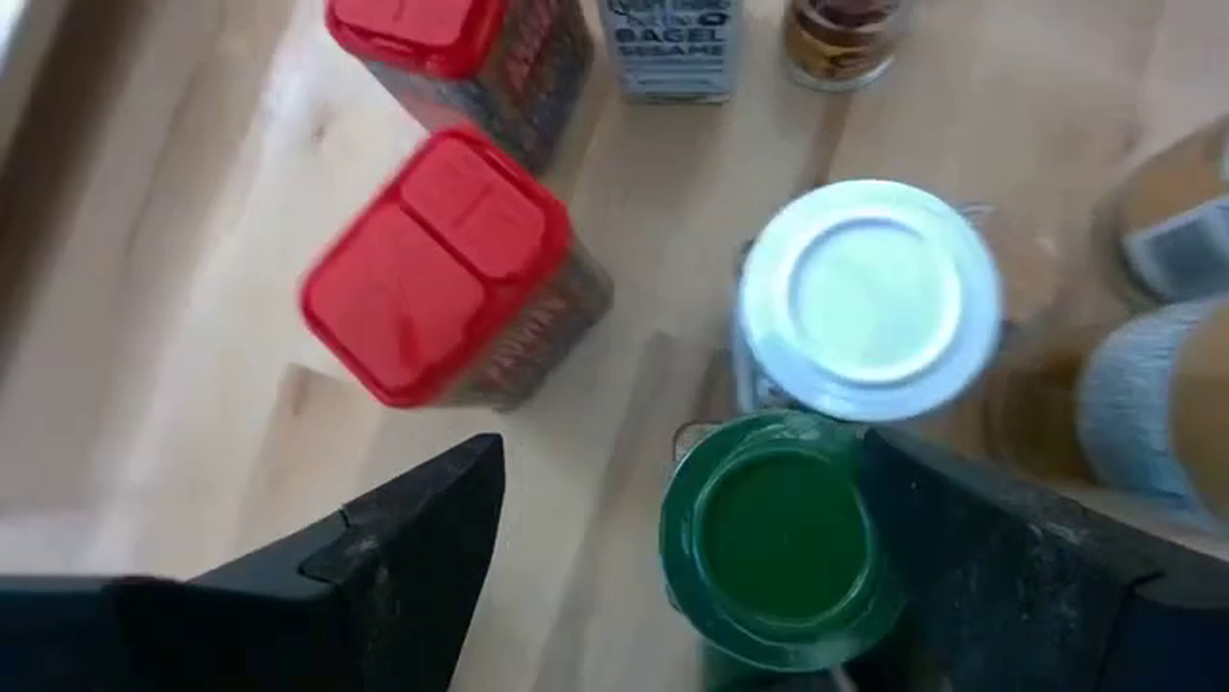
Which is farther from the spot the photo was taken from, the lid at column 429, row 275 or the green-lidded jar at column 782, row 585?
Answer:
lid
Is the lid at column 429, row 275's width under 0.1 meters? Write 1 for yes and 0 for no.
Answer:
1
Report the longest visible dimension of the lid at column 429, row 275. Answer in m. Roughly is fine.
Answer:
0.06
